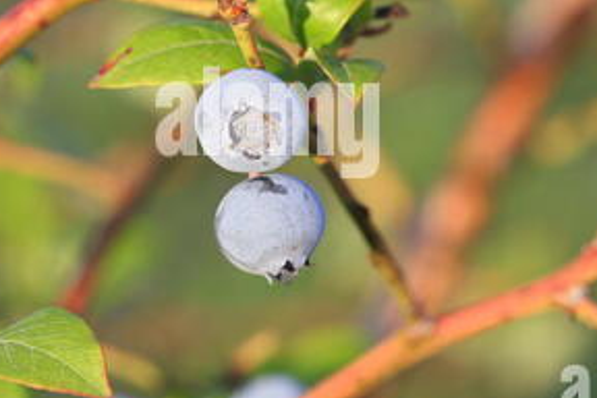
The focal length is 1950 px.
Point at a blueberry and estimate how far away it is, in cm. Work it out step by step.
Position in the image: (251, 121)
Opposite edges: (197, 112), (307, 131)
Size in the image = √((307 - 197)² + (131 - 112)²) = 112 px
Physical size ≈ 1.4 cm
Distance = focal length · physical size / size in the image = 1950 · 1.4 / 112 = 24.4 cm
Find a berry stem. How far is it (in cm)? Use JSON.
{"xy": [241, 15], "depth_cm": 24.6}
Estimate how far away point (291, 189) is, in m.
0.25
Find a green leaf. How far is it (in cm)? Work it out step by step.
Position in the image: (181, 57)
Opposite edges: (102, 67), (278, 48)
Size in the image = √((278 - 102)² + (67 - 48)²) = 177 px
Physical size ≈ 2.3 cm
Distance = focal length · physical size / size in the image = 1950 · 2.3 / 177 = 25.3 cm
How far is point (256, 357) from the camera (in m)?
0.38
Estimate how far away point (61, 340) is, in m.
0.26
